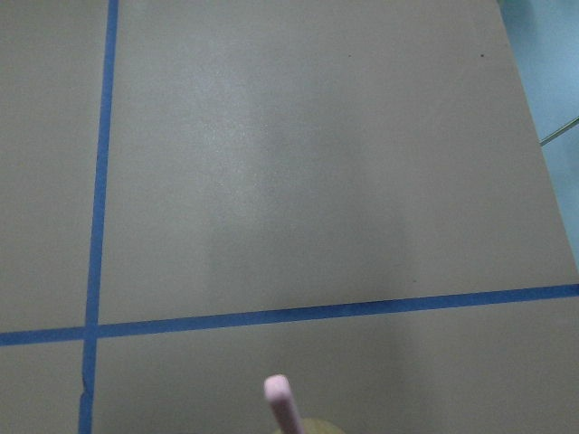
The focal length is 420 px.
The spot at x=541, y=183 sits 14.9 inches from the camera.
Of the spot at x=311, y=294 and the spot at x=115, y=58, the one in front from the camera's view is the spot at x=311, y=294.
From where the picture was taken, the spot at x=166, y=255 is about 13.7 inches away.
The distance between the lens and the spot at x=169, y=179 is 14.5 inches.
